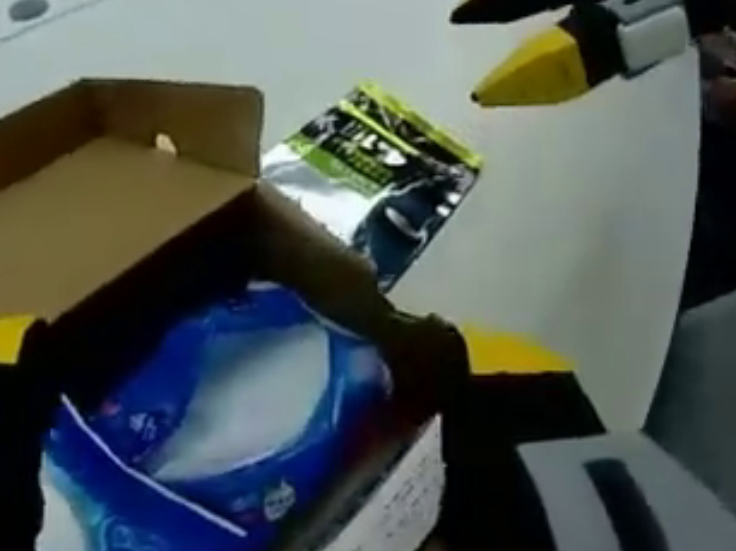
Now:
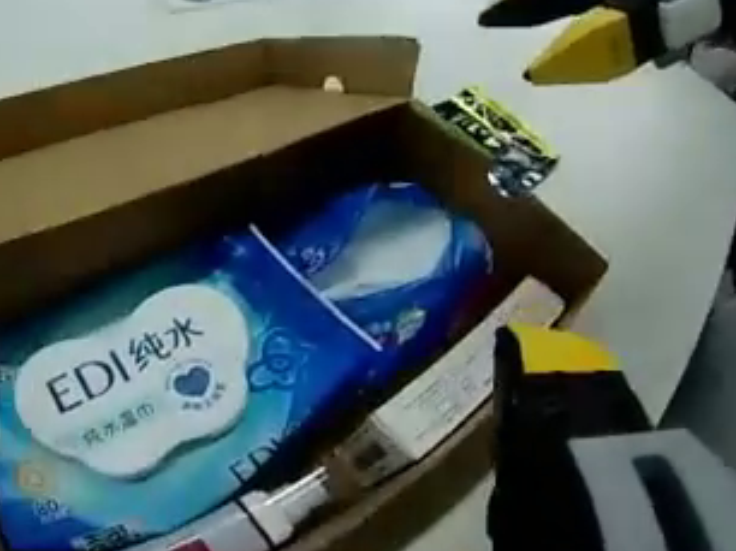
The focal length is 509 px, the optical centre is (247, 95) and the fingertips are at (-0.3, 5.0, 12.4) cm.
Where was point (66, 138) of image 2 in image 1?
out of view
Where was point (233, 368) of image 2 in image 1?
out of view
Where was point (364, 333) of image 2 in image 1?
[221, 518]
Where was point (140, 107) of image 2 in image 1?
out of view
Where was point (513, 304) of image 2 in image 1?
[415, 465]
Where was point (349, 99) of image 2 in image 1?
[181, 177]
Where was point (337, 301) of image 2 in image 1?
[183, 485]
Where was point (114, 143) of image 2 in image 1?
out of view
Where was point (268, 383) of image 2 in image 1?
out of view
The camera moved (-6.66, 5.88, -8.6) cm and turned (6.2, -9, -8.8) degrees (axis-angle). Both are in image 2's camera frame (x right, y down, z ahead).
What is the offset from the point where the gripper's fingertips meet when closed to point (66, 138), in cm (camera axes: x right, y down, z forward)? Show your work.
In image 1: out of view, so can't triangulate
Depth ~ 33.6 cm
Right of the camera ~ -12.5 cm
Down from the camera ~ 3.0 cm
From the fingertips = (right, down, depth) - fingertips = (-12.5, 3.0, 33.6) - (-0.3, 5.0, 12.4) = (-12.2, -2.0, 21.2) cm
Is that point where the fingertips would close? no
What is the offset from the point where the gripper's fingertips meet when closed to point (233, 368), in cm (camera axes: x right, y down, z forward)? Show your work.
In image 1: out of view, so can't triangulate
Depth ~ 19.4 cm
Right of the camera ~ -0.6 cm
Down from the camera ~ 11.6 cm
From the fingertips = (right, down, depth) - fingertips = (-0.6, 11.6, 19.4) - (-0.3, 5.0, 12.4) = (-0.3, 6.6, 7.0) cm
Is that point where the fingertips would close? no
